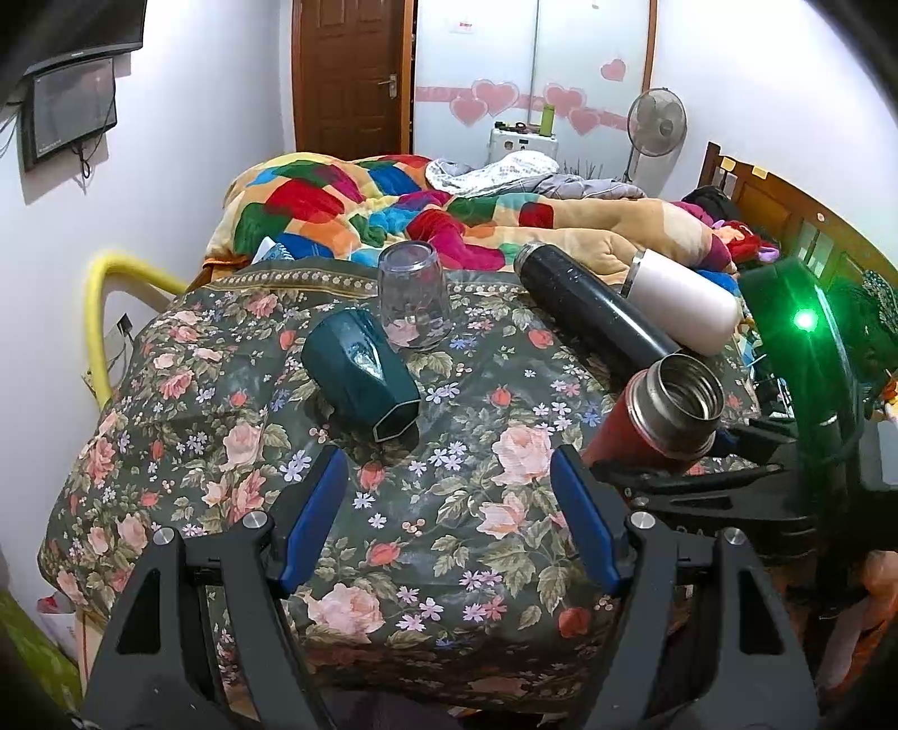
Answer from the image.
Prompt: Estimate the camera-relative 3D coordinates of the teal faceted cup. Units: cm. Axes: x right, y up, z backward.
Response: [-6.2, -1.1, -22.9]

Prompt: Tell me the x, y and z of the fan as seen from the camera, in cm, with x right, y up, z backward.
Response: [105.4, 122.5, -121.1]

